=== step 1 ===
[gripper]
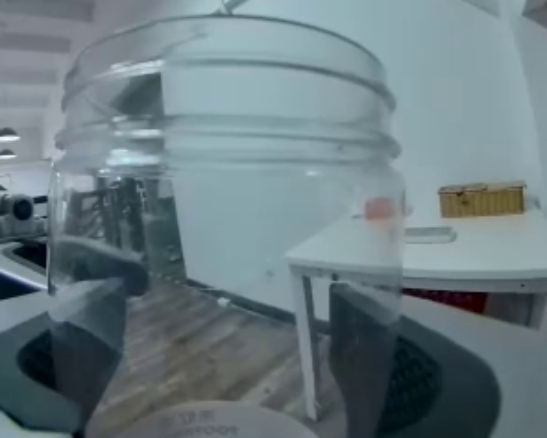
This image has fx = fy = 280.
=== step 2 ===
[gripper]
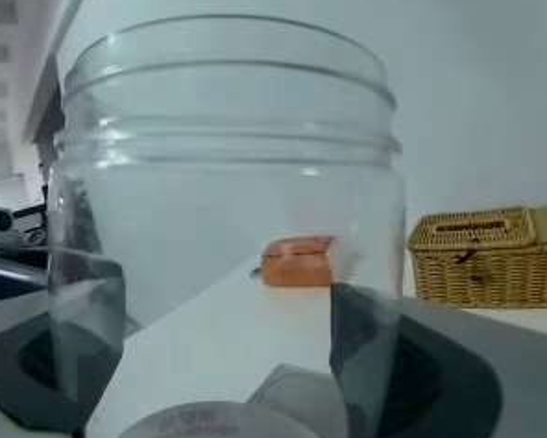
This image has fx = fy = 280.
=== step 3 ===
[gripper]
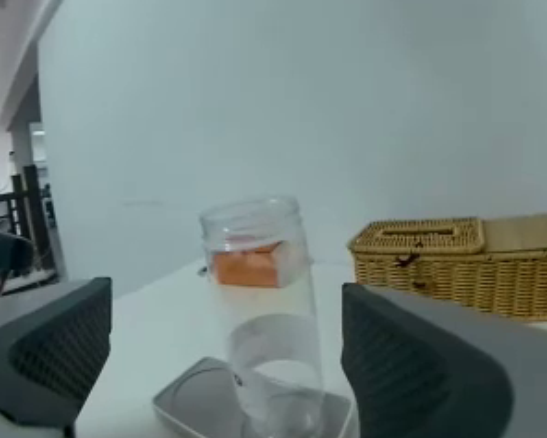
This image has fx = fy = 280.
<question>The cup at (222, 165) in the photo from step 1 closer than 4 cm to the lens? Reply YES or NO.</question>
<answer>NO</answer>
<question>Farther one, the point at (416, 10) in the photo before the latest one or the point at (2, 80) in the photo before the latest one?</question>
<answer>The point at (2, 80) in the photo before the latest one lies farther out.</answer>
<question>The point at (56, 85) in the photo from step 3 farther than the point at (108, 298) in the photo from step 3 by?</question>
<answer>Around 112.3 cm deeper.</answer>
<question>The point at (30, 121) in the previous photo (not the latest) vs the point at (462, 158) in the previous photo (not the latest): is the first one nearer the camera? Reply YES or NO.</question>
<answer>NO</answer>
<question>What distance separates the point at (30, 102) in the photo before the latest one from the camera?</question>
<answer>The depth is 221.1 cm.</answer>
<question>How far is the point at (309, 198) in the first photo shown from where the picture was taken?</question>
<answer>About 6.7 cm from the camera.</answer>
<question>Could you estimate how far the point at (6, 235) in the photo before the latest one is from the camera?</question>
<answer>Its depth is about 18.0 cm.</answer>
